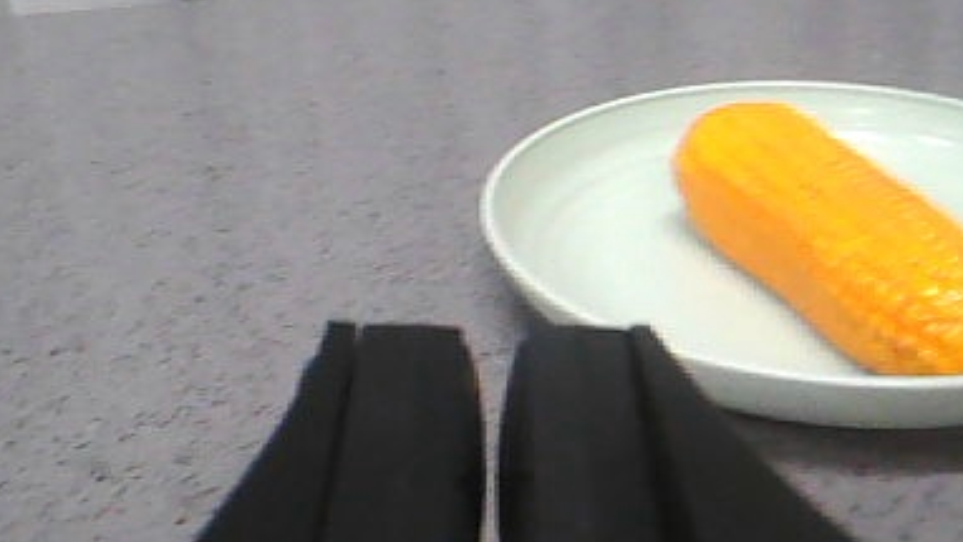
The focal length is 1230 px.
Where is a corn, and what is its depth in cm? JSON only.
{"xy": [883, 273], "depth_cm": 30.9}
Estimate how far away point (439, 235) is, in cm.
40.6
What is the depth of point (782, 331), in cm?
33.7
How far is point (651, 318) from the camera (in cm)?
34.5
